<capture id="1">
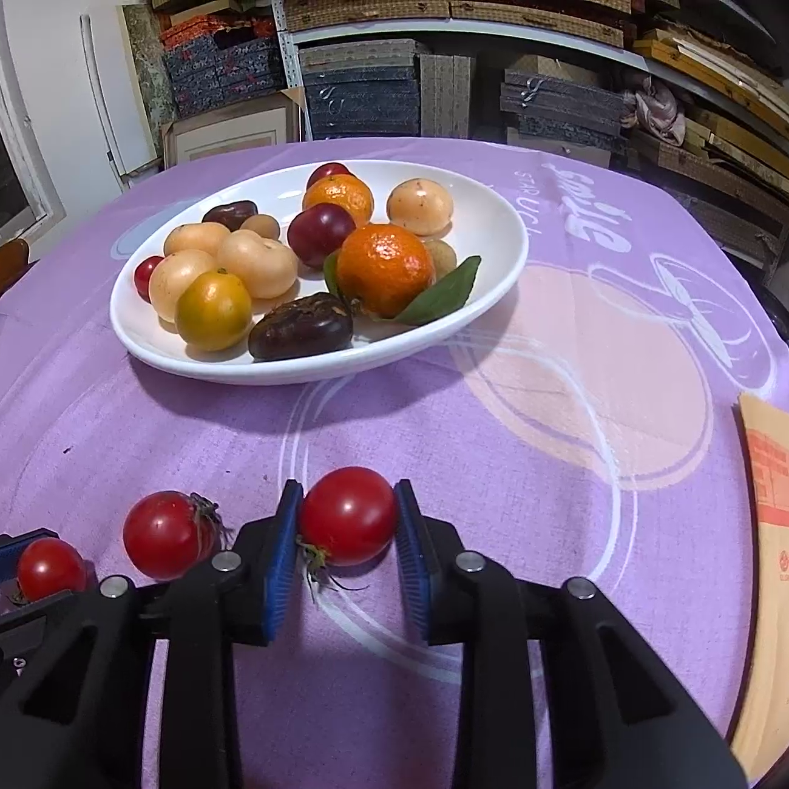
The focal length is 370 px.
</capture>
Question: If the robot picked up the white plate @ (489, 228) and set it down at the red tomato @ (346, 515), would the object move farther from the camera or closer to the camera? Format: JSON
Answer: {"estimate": "closer"}

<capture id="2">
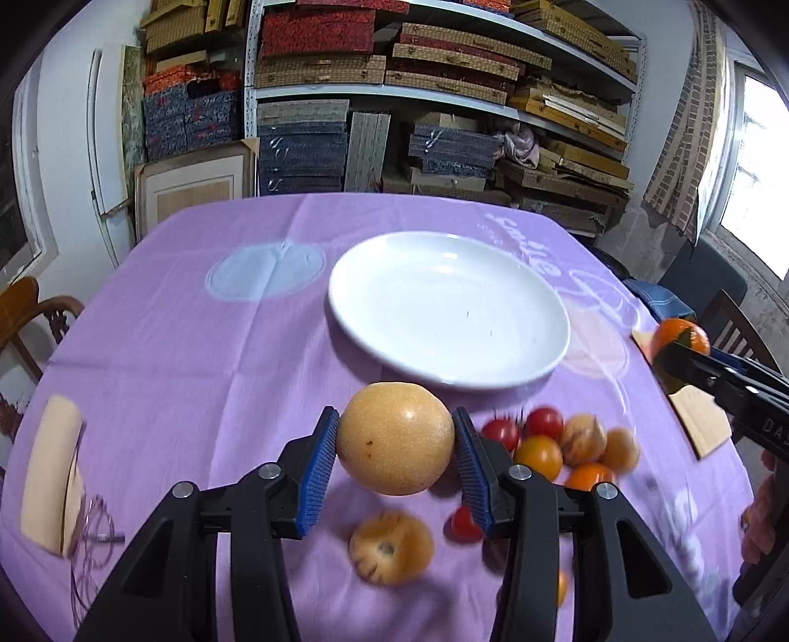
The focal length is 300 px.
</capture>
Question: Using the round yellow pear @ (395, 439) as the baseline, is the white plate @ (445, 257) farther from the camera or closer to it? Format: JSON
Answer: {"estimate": "farther"}

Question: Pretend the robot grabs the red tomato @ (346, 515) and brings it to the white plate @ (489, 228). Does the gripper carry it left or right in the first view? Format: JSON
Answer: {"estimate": "right"}

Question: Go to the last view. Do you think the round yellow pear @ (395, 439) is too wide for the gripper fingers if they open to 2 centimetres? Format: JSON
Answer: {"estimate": true}

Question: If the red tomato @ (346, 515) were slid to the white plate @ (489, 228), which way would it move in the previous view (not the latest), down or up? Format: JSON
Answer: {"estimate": "up"}

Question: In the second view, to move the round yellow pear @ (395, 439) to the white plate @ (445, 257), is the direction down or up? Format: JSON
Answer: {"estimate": "up"}

